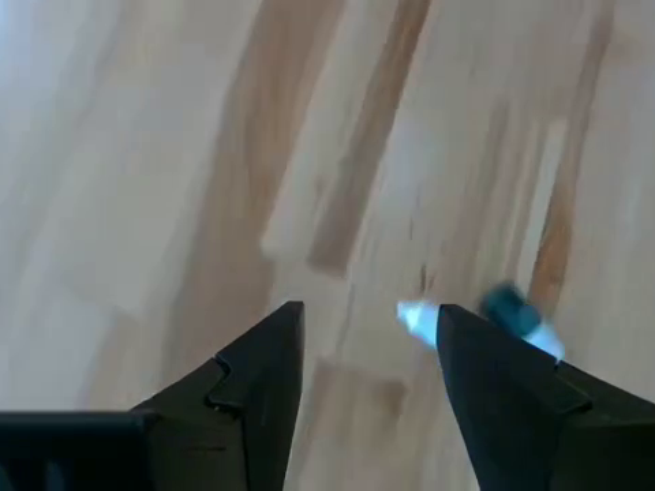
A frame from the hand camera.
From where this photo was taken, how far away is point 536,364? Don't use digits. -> Seventy-three millimetres
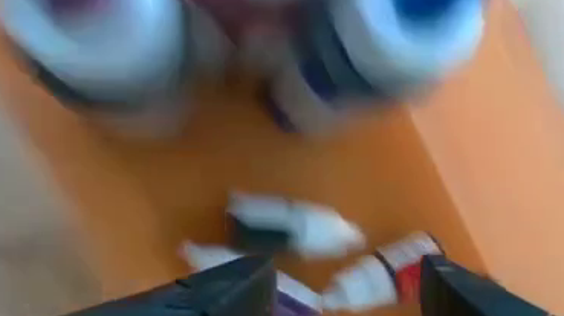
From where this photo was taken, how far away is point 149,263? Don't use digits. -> One hundred seventy-six millimetres
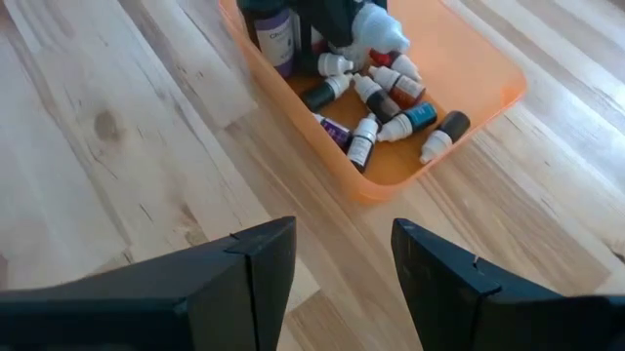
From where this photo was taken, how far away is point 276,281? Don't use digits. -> Seventy-seven millimetres
